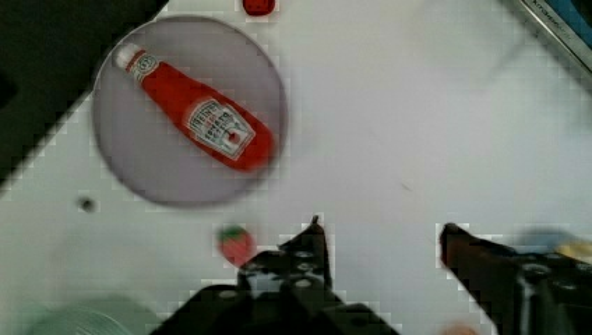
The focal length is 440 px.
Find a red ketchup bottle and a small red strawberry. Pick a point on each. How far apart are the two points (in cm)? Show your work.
Red ketchup bottle: at (198, 126), depth ~ 53.3 cm
Small red strawberry: at (236, 243), depth ~ 58.0 cm
Gap across the image ~ 15.7 cm
Depth gap = 58.0 - 53.3 = 4.7 cm
Total distance = sqrt(gap across the image**2 + depth gap**2) = sqrt(15.7**2 + 4.7**2) = 16.4 cm
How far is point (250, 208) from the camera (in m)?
0.58
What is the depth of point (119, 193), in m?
0.58
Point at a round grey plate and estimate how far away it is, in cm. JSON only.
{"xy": [129, 164], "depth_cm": 57.1}
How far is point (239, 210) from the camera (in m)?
0.58
